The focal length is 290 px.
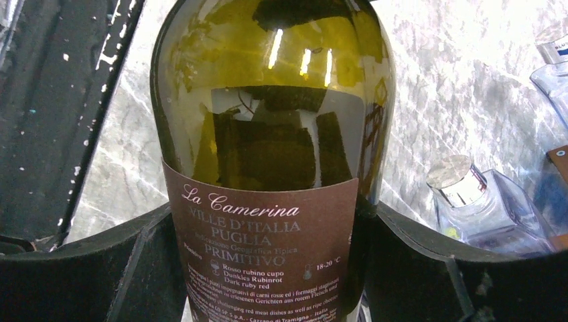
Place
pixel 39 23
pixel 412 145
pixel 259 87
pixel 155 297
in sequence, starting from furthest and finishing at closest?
pixel 412 145, pixel 39 23, pixel 155 297, pixel 259 87

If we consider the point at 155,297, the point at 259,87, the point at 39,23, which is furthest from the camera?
the point at 39,23

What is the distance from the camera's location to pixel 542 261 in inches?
1.53

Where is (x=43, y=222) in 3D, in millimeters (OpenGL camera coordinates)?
(-172, -44, -201)

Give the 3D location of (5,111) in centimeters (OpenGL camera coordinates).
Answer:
(-18.7, 3.1, -18.9)

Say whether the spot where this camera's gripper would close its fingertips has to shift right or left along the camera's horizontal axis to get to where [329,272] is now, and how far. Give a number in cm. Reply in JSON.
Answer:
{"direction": "right", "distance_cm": 1.7}

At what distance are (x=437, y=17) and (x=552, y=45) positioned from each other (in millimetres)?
96

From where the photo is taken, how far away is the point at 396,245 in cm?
8.3

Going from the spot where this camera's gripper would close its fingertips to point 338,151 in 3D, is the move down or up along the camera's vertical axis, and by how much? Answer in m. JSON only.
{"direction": "up", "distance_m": 0.021}

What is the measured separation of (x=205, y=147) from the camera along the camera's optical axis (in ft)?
0.230

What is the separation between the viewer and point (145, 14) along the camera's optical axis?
21.0 cm

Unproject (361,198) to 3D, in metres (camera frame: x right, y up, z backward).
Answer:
(0.021, -0.011, -0.084)

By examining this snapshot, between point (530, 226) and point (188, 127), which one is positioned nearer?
point (188, 127)

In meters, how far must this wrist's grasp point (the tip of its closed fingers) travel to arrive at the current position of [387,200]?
0.166

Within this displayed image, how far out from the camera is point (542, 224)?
0.199 m

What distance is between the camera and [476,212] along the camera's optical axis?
0.203m

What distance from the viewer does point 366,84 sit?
0.075m

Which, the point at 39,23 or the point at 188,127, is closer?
the point at 188,127

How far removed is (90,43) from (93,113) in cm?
4.8

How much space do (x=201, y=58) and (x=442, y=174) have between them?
0.197 meters

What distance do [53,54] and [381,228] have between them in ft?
0.769

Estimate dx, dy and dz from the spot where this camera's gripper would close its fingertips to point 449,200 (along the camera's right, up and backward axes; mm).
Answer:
(120, -10, -57)

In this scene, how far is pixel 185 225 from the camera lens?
83 millimetres

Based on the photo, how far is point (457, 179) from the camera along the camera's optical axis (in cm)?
19.6

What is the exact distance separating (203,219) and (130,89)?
0.177 m

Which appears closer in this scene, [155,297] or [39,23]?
[155,297]

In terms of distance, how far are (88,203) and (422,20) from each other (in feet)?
1.066
